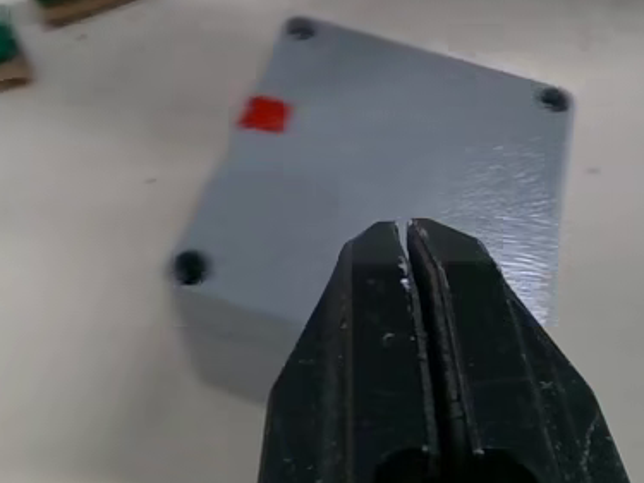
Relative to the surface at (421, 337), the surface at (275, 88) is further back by 81 millimetres.
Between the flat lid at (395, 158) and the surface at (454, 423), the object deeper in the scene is the flat lid at (395, 158).
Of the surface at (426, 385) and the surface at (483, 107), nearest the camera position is the surface at (426, 385).
